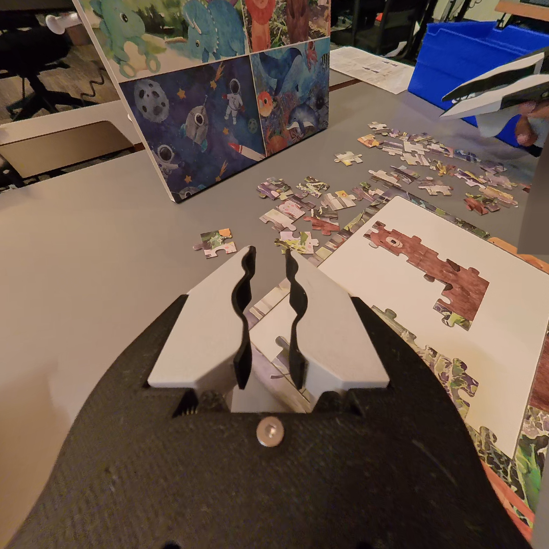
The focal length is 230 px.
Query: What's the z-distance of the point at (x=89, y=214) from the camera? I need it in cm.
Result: 25 centimeters.
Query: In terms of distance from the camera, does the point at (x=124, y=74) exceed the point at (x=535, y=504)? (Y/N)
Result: Y.
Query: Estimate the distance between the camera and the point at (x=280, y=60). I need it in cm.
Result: 29 centimeters.
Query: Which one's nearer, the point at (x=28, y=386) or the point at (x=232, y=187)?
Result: The point at (x=28, y=386).
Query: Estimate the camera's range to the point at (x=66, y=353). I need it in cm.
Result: 17 centimeters.
